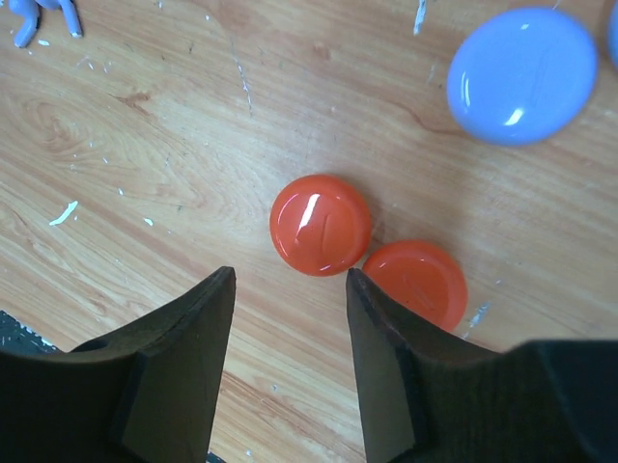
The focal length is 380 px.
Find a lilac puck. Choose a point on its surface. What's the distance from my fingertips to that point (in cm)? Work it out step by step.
Where the fingertips would meet: at (289, 278), depth ≈ 14.9 cm
Lilac puck: at (522, 74), depth ≈ 13.3 cm
Forward = object depth - fingertip depth = 13.3 - 14.9 = -1.6 cm
Right of the fingertips ≈ 8.4 cm
Down from the fingertips ≈ -7.5 cm
Total distance = √(forward² + right² + down²) = √((-1.6)² + 8.4² + (-7.5)²) = 11.4 cm
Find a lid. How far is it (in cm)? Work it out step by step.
Pixel: (321, 221)
Opposite edges: (269, 225), (370, 225)
Size in the image = 370 - 269 = 101 px
Physical size ≈ 4.8 cm
Depth = focal length × physical size / size in the image = 380 × 4.8 / 101 = 18.1 cm
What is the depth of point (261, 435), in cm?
23.9
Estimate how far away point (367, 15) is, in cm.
16.4
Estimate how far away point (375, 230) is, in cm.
18.5
